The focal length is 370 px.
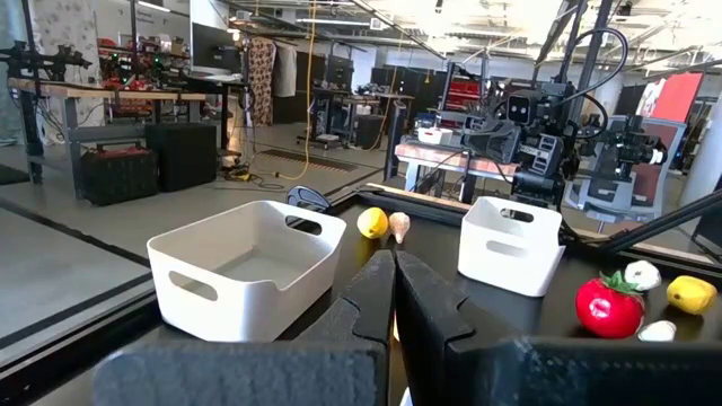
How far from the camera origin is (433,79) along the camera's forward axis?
4.777 m

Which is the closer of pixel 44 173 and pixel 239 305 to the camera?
pixel 239 305

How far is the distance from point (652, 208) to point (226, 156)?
4134mm

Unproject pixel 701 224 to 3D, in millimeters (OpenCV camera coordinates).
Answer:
(3031, 172, 3242)

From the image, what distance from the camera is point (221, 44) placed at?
3.820 meters

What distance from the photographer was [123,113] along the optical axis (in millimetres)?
3467

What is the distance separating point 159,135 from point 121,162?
0.437 m

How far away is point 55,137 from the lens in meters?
3.243

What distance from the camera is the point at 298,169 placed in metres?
4.582

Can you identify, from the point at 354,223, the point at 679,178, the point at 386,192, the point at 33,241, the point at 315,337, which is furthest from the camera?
the point at 679,178

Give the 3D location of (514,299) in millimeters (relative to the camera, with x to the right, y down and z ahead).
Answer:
(203, 125, 486)

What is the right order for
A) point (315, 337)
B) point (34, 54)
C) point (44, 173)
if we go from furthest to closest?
point (44, 173) > point (34, 54) > point (315, 337)

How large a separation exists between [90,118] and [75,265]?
1.859 m

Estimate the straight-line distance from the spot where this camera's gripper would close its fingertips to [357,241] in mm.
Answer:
499

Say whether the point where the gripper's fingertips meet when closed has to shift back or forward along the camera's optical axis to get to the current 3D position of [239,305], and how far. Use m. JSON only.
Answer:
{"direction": "forward", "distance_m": 0.196}

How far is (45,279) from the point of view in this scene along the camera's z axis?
6.134ft

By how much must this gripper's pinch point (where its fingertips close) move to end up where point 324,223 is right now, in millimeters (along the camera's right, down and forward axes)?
(-60, 4, 363)

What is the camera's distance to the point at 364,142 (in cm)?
546.3

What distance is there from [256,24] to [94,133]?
2718 mm

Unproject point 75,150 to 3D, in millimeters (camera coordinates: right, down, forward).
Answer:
(-2266, -435, 2841)

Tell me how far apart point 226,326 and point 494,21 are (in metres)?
4.905

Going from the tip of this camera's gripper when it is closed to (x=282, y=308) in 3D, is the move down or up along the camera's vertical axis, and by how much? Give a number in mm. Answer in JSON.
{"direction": "down", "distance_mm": 79}

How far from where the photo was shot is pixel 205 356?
34 mm

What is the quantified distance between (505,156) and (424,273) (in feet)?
1.722

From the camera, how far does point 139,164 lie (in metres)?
3.055

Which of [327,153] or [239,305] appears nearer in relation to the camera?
[239,305]

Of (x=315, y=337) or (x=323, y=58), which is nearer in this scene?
(x=315, y=337)
